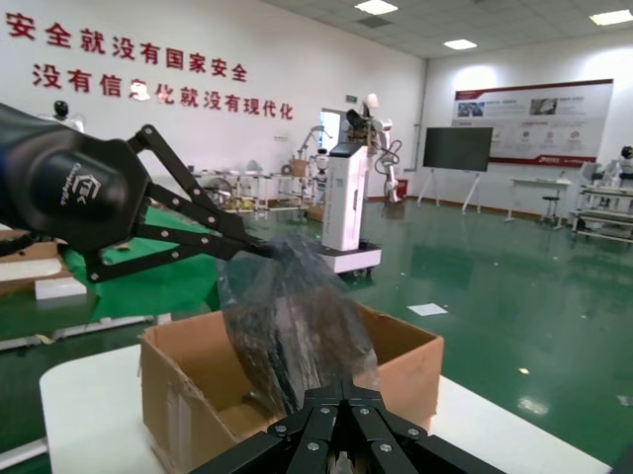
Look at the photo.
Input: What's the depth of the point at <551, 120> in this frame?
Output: 6.66 meters
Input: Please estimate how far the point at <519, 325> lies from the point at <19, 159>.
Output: 3.06 meters
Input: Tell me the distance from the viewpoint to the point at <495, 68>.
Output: 7.29 meters
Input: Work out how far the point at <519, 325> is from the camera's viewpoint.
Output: 2.75 meters
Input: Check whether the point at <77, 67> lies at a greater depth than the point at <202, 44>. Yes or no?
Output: no
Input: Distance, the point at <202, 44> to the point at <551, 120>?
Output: 6.00 meters
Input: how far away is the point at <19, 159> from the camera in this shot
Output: 0.22 meters
